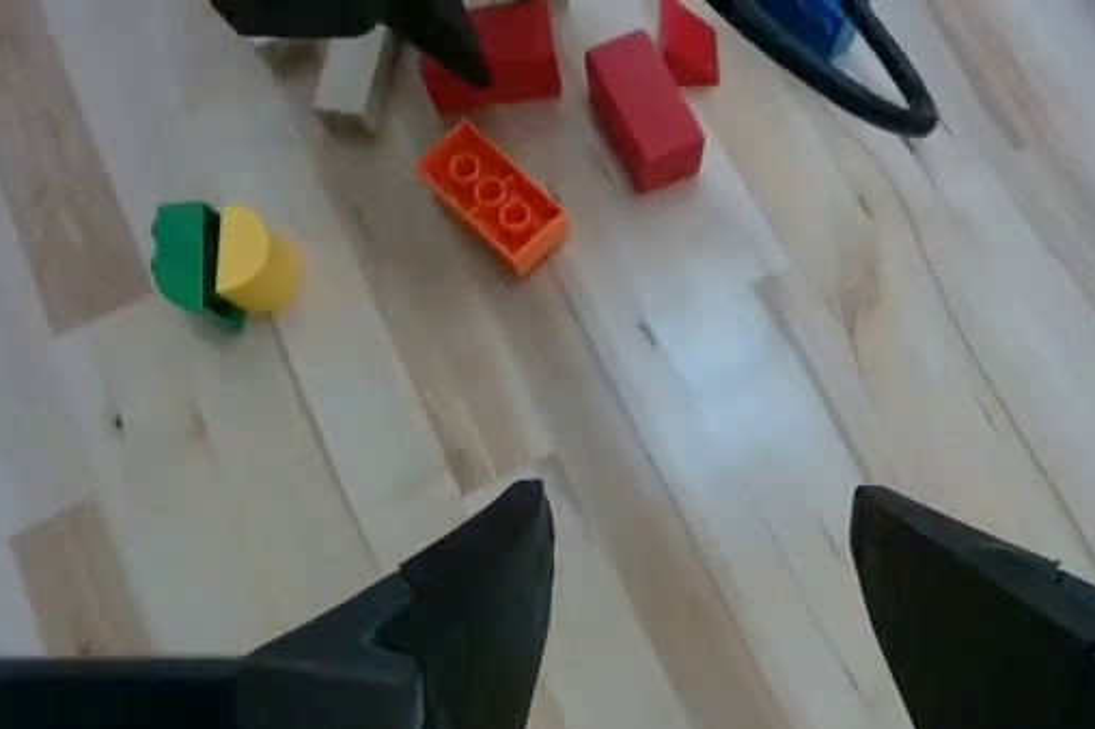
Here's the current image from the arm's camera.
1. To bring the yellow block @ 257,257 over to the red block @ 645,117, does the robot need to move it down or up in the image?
up
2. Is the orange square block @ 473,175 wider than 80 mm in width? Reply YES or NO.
NO
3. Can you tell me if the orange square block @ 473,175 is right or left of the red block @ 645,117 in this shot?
left
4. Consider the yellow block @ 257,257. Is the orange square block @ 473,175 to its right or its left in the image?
right
